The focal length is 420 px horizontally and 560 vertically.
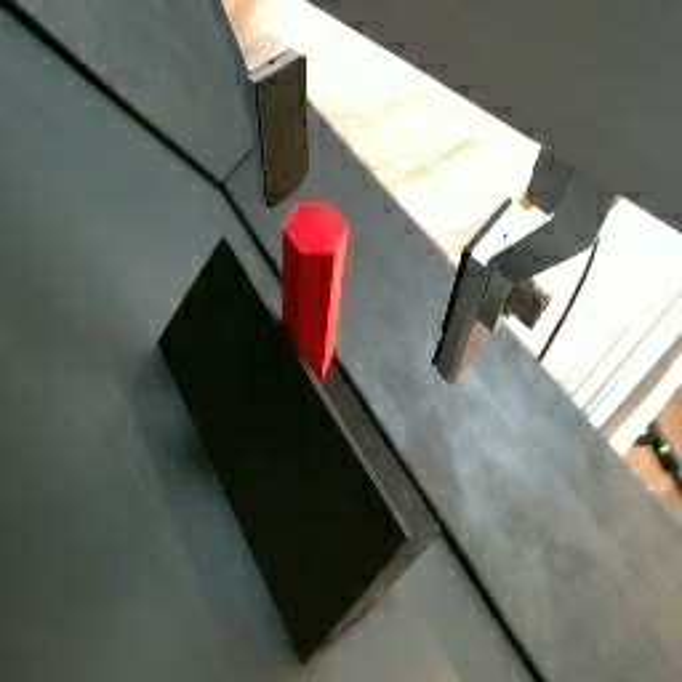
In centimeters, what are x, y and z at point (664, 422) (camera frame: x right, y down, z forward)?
(58.2, 10.3, 72.5)

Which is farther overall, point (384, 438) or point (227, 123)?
point (227, 123)

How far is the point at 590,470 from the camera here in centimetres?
39.1

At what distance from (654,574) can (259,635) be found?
0.375 meters

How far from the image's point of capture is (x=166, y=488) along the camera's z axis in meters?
0.137

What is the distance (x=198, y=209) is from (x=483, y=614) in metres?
0.345

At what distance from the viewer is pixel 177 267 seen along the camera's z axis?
10.18 inches

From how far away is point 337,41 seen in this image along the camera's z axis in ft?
2.185

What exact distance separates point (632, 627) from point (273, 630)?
13.01 inches

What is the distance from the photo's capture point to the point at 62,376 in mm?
132

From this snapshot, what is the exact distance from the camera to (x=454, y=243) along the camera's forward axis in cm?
57.9

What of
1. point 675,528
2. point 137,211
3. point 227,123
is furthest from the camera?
point 227,123

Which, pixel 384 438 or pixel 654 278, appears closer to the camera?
pixel 384 438

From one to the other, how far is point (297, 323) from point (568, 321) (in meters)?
0.484

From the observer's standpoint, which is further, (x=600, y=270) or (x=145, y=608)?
(x=600, y=270)

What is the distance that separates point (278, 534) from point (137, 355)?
3.15 inches

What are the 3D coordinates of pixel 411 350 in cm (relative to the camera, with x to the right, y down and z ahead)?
(8.1, 0.5, 42.8)

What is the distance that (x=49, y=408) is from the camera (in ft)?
0.394

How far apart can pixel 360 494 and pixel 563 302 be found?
19.77 inches

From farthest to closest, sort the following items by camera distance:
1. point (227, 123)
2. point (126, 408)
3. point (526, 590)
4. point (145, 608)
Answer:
point (227, 123) > point (526, 590) > point (126, 408) > point (145, 608)

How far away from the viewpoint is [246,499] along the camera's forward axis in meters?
0.155

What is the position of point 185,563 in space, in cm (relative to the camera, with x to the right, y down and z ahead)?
(-4.4, 4.9, 12.4)

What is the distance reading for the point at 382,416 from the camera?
384 millimetres
